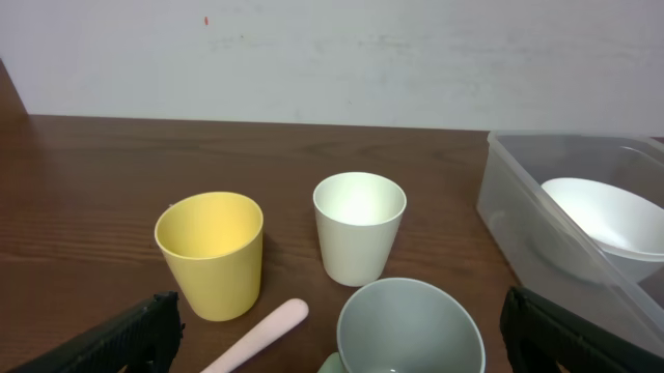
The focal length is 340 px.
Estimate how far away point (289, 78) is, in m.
0.554
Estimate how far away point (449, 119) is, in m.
0.590
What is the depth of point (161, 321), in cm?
8.5
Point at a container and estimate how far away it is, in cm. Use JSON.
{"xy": [618, 302], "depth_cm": 20.0}
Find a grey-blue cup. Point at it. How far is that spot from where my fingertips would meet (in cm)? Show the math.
Where the fingertips would meet: pixel (331, 306), depth ≈ 9.5 cm
Grey-blue cup: pixel (407, 330), depth ≈ 21.9 cm
Ahead = object depth − fingertip depth = 21.9 − 9.5 = 12.4 cm
Right of the fingertips ≈ 4.8 cm
Down from the fingertips ≈ 5.9 cm
Total distance = √(ahead² + right² + down²) = √(12.4² + 4.8² + 5.9²) = 14.5 cm
